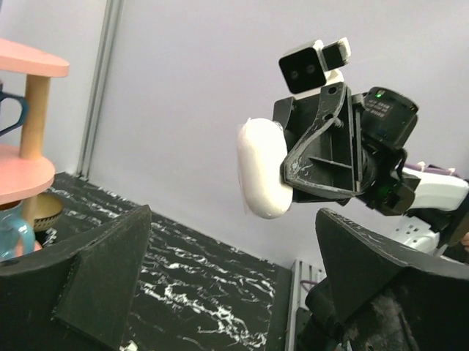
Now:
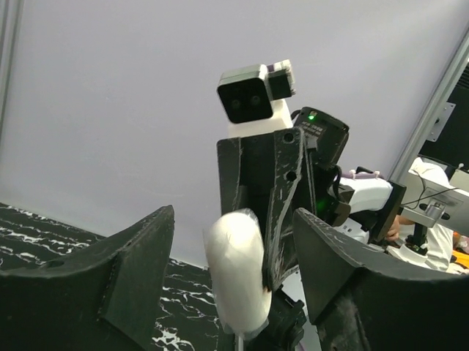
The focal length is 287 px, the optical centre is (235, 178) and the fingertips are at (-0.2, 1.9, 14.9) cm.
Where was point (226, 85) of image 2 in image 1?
[286, 57]
